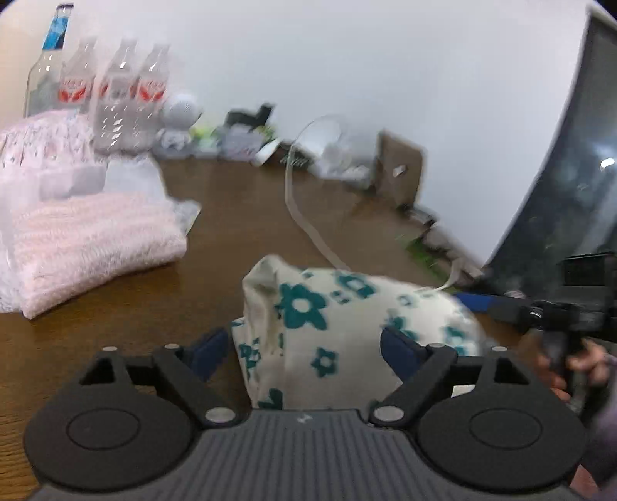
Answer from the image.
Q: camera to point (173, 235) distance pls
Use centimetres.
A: 24.2 centimetres.
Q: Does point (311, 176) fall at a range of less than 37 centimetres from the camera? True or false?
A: False.
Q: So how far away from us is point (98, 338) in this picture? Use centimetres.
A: 16.5 centimetres.
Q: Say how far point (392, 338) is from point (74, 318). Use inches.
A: 8.6 inches.
